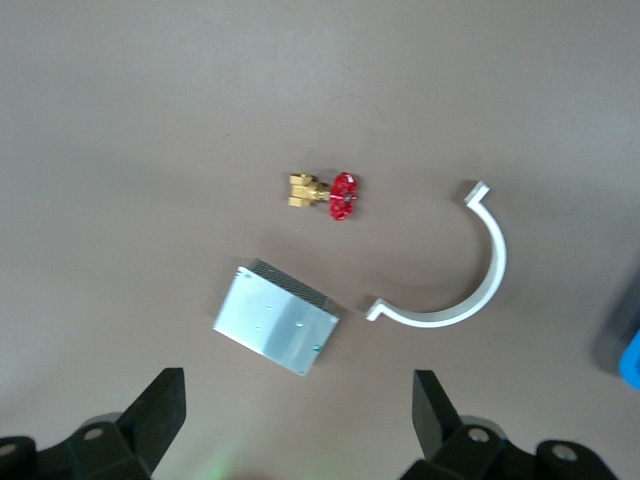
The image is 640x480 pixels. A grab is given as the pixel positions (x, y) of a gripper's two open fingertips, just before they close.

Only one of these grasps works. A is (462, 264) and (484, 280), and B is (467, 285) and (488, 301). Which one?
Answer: B

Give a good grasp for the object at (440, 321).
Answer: [[469, 277], [497, 295]]

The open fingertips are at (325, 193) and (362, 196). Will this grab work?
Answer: Yes

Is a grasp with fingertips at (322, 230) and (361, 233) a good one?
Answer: No

